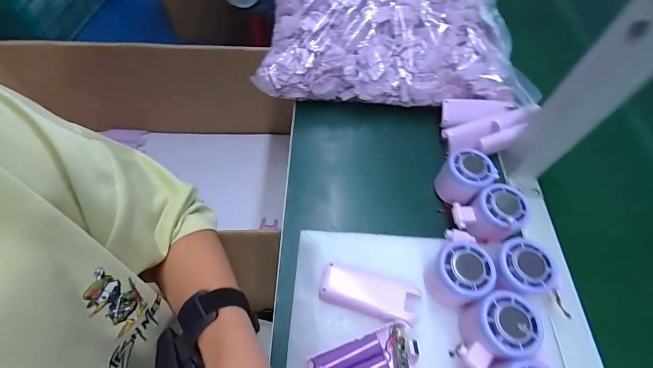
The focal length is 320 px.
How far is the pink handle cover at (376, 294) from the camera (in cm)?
34.4
